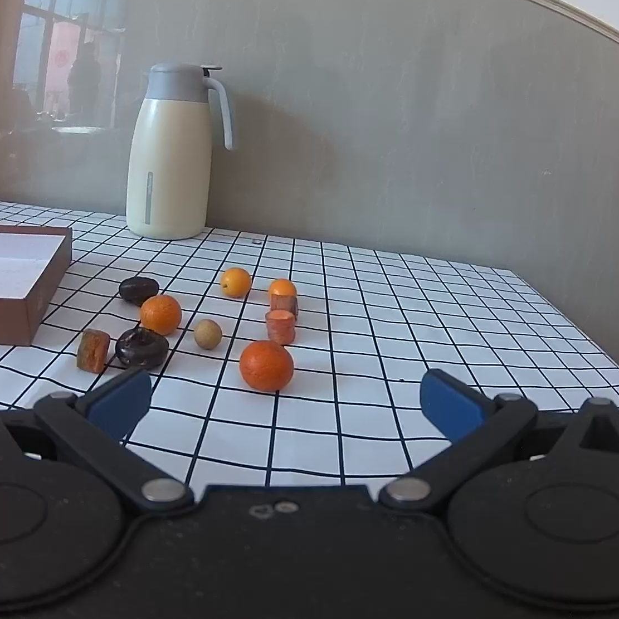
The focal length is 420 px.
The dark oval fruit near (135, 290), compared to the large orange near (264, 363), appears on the left side in the image.
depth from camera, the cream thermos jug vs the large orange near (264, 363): farther
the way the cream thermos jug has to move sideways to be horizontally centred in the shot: right.
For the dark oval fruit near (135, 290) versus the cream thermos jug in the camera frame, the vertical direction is down.
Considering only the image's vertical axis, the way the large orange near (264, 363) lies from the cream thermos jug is down.
